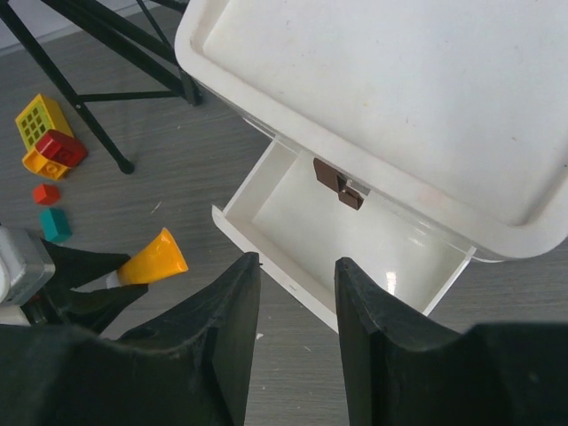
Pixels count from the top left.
<question>Would you say point <341, 241> or point <18, 102> is farther from the camera?</question>
<answer>point <18, 102></answer>
<question>Give me the range from the camera to point <164, 327>. Use centimeters. Just the number.</question>
<answer>7.8</answer>
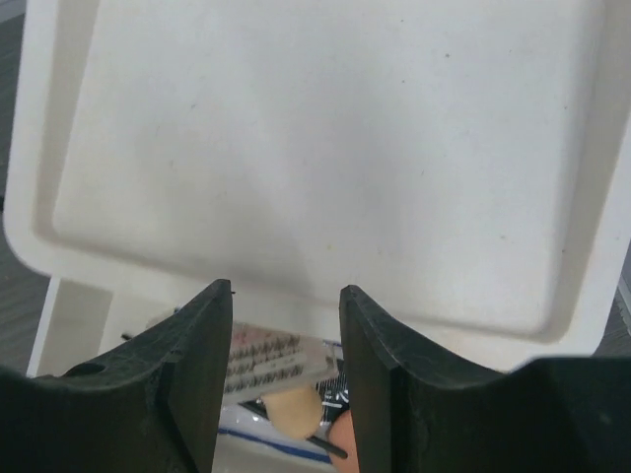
<question>Would you say point <403, 452> or point <528, 54> is farther from the camera?</question>
<answer>point <528, 54></answer>
<question>Give me the range from the camera to point <264, 350>. Use centimeters. Just the number.</question>
<answer>22.1</answer>
